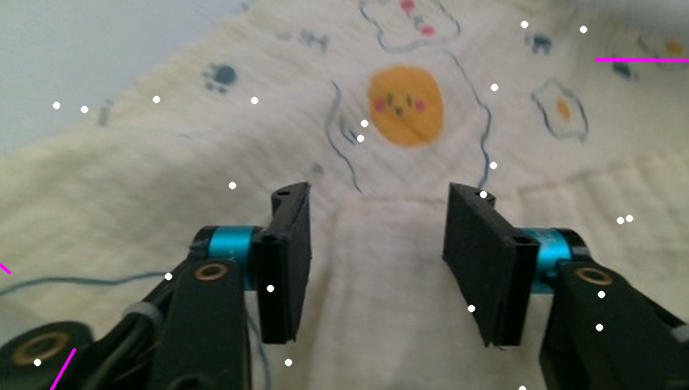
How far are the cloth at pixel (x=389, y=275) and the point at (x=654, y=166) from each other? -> The direct distance between the cloth at pixel (x=389, y=275) and the point at (x=654, y=166) works out to 14 cm.
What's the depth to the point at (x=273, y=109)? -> The camera's distance to the point at (x=273, y=109) comes out to 16 cm.
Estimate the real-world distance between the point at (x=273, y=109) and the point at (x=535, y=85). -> In the real scene, the point at (x=273, y=109) and the point at (x=535, y=85) are separated by 13 cm, point to point.
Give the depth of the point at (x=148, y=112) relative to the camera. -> Relative to the camera, the point at (x=148, y=112) sits at a depth of 15 cm.
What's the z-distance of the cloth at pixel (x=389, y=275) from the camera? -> The cloth at pixel (x=389, y=275) appears at a camera distance of 10 cm.
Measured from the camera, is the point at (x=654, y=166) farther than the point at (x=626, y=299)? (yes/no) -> yes
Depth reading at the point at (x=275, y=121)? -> The estimated depth of the point at (x=275, y=121) from the camera is 15 cm.
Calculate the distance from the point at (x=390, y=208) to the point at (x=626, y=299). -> Going straight from the point at (x=390, y=208) to the point at (x=626, y=299) covers 8 cm.
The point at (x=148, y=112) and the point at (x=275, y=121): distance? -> The straight-line distance between the point at (x=148, y=112) and the point at (x=275, y=121) is 6 cm.
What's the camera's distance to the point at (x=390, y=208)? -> The camera sees the point at (x=390, y=208) at a depth of 13 cm.
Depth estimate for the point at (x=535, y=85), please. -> Along the camera's viewing axis, the point at (x=535, y=85) is 18 cm out.
